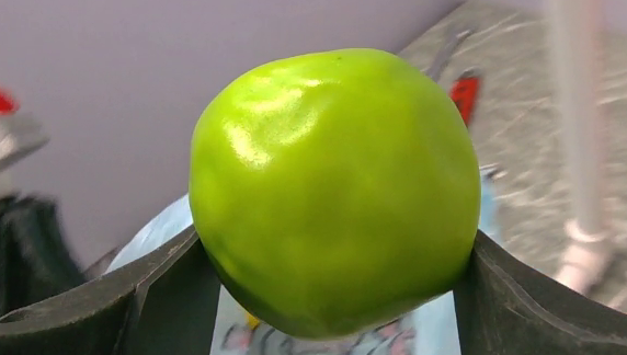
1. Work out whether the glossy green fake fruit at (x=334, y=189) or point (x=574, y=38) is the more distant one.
point (x=574, y=38)
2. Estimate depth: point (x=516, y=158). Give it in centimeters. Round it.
53 centimeters
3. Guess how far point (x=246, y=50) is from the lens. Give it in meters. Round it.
0.71 meters
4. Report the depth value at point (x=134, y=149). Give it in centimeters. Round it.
70 centimeters
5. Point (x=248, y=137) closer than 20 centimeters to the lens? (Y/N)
Y
